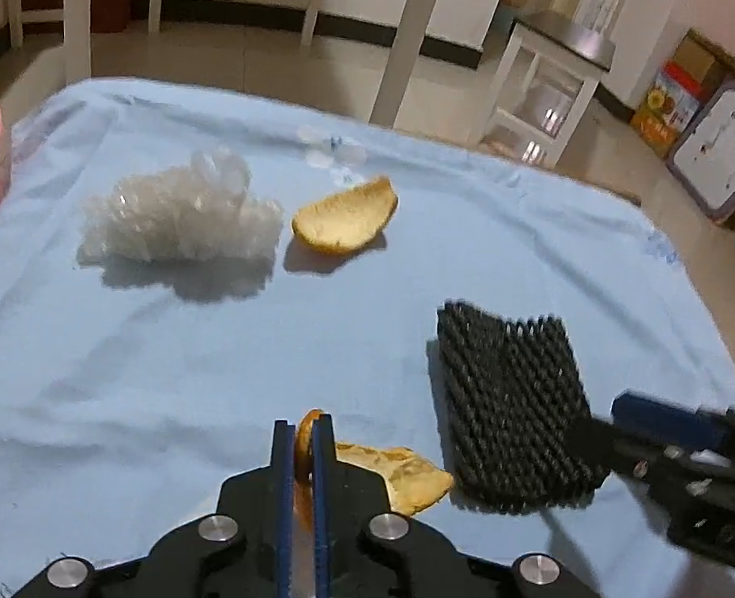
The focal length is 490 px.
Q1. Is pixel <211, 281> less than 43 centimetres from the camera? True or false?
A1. True

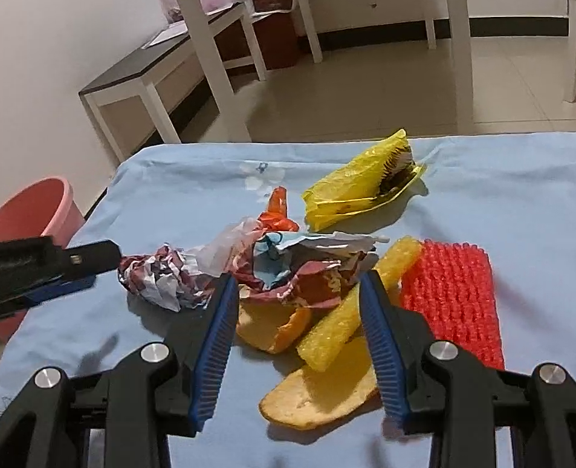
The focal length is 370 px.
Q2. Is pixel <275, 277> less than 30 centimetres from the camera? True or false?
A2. True

